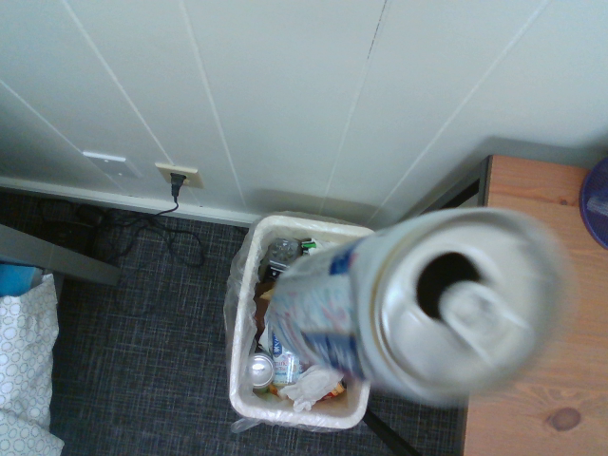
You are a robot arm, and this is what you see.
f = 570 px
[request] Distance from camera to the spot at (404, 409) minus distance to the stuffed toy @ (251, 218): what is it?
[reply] There isn't a stuffed toy in this view.
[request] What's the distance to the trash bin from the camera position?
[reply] 93.6 cm
